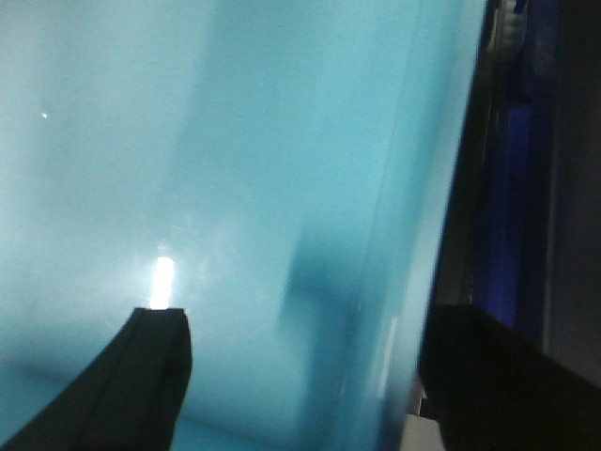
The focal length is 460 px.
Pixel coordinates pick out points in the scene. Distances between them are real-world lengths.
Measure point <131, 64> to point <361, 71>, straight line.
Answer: Approximately 106 millimeters.
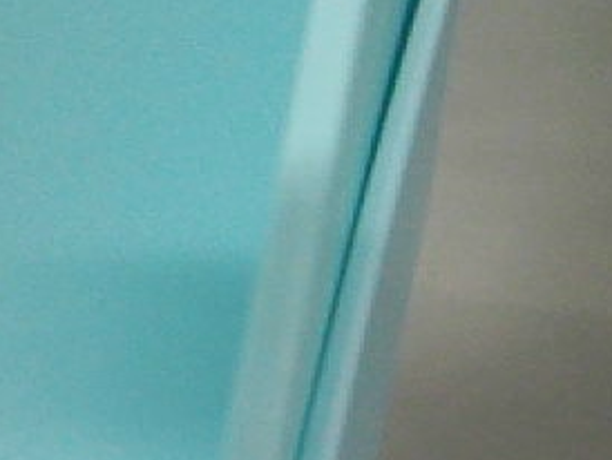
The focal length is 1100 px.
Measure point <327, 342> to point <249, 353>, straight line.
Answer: Approximately 16 millimeters.
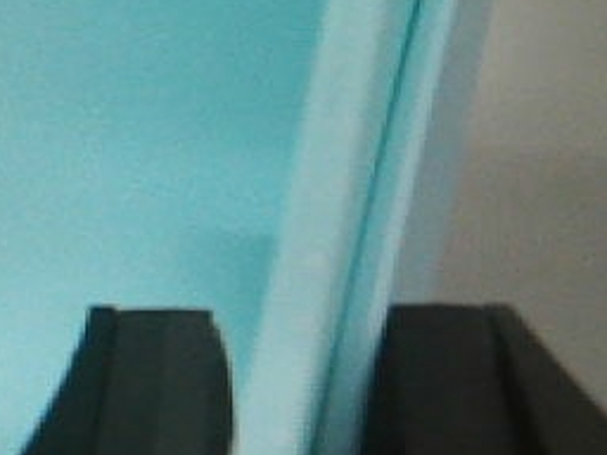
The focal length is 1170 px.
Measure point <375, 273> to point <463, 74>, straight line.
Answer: Approximately 42 millimeters.
